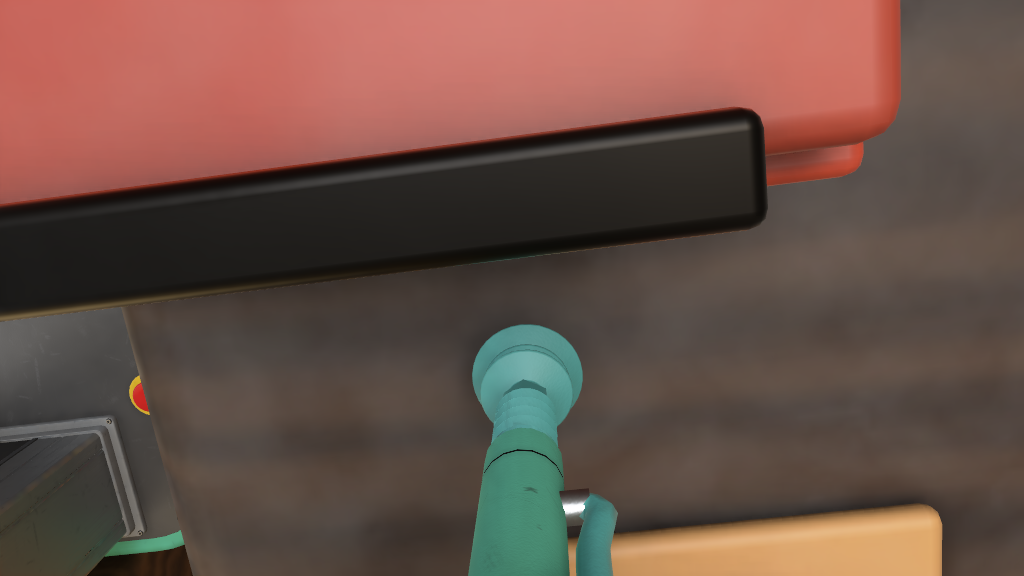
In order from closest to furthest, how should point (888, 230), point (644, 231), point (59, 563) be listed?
1. point (644, 231)
2. point (888, 230)
3. point (59, 563)

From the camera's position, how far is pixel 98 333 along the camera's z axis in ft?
2.613

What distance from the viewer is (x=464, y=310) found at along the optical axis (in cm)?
25.6

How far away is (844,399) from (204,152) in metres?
0.214

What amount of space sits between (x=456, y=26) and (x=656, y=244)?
12.7cm

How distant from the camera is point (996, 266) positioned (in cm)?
24.7

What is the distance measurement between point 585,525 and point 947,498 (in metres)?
0.187

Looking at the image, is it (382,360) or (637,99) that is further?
(382,360)

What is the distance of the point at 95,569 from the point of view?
0.922 m

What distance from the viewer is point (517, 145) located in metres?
0.135

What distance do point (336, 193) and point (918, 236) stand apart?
194 mm

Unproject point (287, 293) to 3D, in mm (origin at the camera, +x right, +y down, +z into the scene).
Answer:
(-75, 2, 257)

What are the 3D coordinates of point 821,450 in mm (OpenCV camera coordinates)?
(106, 56, 265)

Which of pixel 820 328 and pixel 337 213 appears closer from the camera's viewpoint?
pixel 337 213

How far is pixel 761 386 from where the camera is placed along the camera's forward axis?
26.0 centimetres

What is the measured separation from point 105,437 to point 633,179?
82.9 centimetres

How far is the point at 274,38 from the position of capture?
14.2cm

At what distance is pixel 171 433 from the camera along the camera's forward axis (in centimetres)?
27.5

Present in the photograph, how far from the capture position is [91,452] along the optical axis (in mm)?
788

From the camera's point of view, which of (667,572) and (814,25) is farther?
(667,572)

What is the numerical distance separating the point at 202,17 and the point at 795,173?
127 millimetres

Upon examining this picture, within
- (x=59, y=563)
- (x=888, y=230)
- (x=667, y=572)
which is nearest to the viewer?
(x=888, y=230)

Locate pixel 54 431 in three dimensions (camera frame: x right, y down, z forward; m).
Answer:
(-0.484, 0.152, 0.815)
